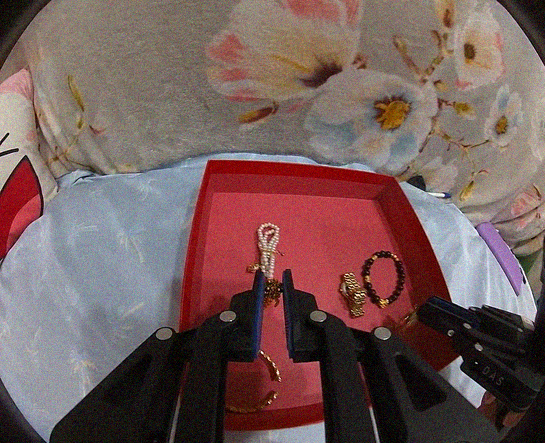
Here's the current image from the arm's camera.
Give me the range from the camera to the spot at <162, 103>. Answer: about 22.1 centimeters
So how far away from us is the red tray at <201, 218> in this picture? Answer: about 18.7 centimeters
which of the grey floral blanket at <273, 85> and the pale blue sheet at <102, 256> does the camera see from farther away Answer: the grey floral blanket
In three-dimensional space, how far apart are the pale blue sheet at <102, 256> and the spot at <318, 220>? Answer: about 25.6 centimeters
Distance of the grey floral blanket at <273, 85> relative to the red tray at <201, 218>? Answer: about 18.3 centimeters
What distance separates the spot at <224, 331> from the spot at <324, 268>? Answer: about 15.8 centimeters
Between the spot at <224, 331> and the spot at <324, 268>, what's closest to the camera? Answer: the spot at <224, 331>
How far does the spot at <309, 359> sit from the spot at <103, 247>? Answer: about 23.8 centimeters
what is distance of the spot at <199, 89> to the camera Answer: about 21.7 centimeters
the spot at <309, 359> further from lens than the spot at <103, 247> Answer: no
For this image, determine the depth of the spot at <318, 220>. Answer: about 24.5 centimeters
